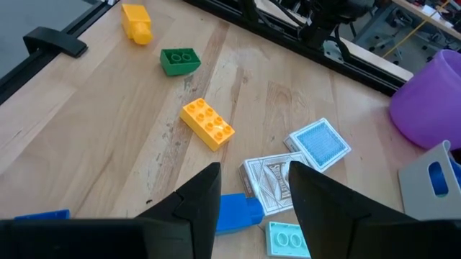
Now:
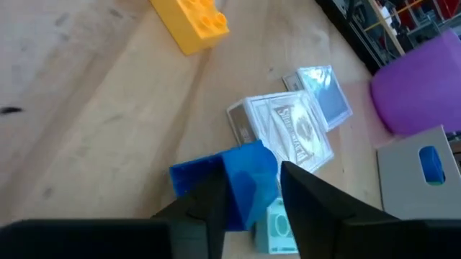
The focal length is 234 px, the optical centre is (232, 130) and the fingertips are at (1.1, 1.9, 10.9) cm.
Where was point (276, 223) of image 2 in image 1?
[278, 237]
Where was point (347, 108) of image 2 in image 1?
[345, 147]
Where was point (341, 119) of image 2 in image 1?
[336, 159]
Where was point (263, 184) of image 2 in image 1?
[243, 219]
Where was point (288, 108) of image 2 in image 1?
[279, 165]
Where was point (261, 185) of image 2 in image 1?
[241, 220]
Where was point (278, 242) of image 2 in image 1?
[279, 248]
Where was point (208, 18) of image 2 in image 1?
[220, 131]
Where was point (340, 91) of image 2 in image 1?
[337, 135]
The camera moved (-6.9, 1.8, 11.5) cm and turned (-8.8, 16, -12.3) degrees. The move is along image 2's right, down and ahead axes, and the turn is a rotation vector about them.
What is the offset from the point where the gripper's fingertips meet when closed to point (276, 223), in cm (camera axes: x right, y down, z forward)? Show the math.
Same point in image 1: (278, 237)
Lens distortion: small
With the camera's turn undone = (278, 237) rotated by (8.8, -16, 12.3) degrees = (193, 196)
Parallax in x = 193 - 276 = -83 px
Pixels from centre = 193 - 232 = -39 px
Depth = (focal length * move right - pixels from centre * move ahead) / parallax = (234 * (-6.9) - (-39) * 11.5) / (-83) = (-1614.6 - (-448.5)) / (-83) = -1166.1 / (-83) = 14.0 cm
Right of the camera = (x - centre x) * depth / focal length = (276 - 232) * 14.0 / 234 = 2.6 cm
Down from the camera = (y - centre y) * depth / focal length = (223 - 130) * 14.0 / 234 = 5.6 cm
From the fingertips = (right, down, depth) - fingertips = (2.6, 5.6, 14.0) - (1.1, 1.9, 10.9) = (1.5, 3.7, 3.1) cm
Between the fingers? no
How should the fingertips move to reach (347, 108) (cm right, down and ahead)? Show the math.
Same point in image 1: (345, 147)
Lens distortion: small
With the camera's turn undone = (345, 147) rotated by (8.8, -16, 12.3) degrees = (270, 126)
Parallax in x = 270 - 347 = -77 px
Pixels from centre = 270 - 232 = 38 px
Depth = (focal length * move right - pixels from centre * move ahead) / parallax = (234 * (-6.9) - 38 * 11.5) / (-77) = (-1614.6 - 437) / (-77) = -2051.6 / (-77) = 26.6 cm
Right of the camera: about 13.2 cm
Down from the camera: about -2.4 cm
From the fingertips = (right, down, depth) - fingertips = (13.2, -2.4, 26.6) - (1.1, 1.9, 10.9) = (12.1, -4.3, 15.7) cm
Between the fingers? no
